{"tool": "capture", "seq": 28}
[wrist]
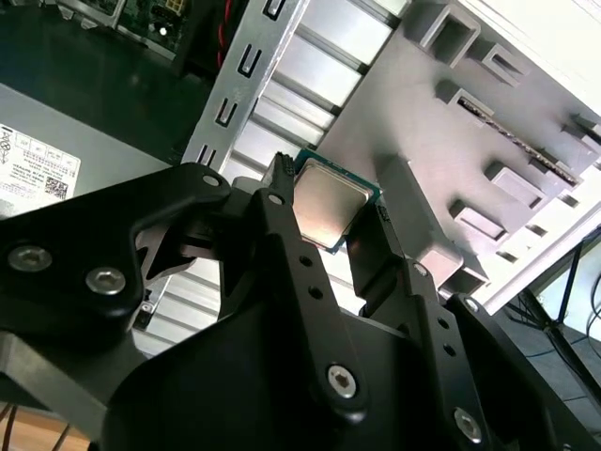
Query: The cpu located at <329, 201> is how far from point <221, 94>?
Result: 2.3 inches.
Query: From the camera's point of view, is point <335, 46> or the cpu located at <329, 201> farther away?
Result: Point <335, 46>.
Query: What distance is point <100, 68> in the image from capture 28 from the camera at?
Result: 10.5 inches.
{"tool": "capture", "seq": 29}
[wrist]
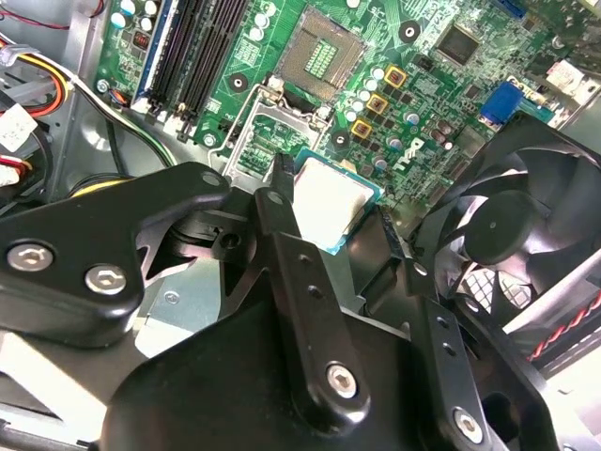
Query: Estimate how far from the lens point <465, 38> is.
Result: 8.4 inches.
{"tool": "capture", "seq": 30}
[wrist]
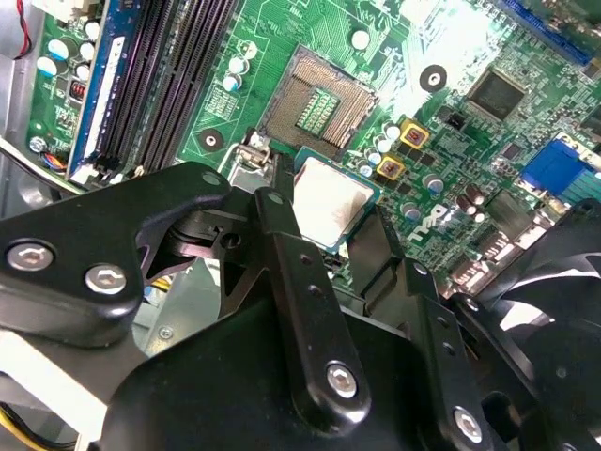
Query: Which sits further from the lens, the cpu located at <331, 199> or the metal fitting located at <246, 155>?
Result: The metal fitting.
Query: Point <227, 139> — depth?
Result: 7.1 inches.
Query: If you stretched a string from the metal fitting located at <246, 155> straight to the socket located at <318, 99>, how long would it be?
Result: 1.7 inches.
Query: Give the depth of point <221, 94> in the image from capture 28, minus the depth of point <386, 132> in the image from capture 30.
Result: -1.0 inches.
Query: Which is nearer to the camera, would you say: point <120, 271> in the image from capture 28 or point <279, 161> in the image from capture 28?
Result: Point <120, 271> in the image from capture 28.
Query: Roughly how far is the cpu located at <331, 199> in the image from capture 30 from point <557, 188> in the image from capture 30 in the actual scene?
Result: 4.0 inches.
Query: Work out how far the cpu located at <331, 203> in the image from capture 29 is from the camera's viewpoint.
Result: 5.9 inches.
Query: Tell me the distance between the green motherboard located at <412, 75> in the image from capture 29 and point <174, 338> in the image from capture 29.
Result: 7.8 inches.
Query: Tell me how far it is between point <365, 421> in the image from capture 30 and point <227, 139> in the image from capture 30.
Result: 5.7 inches.
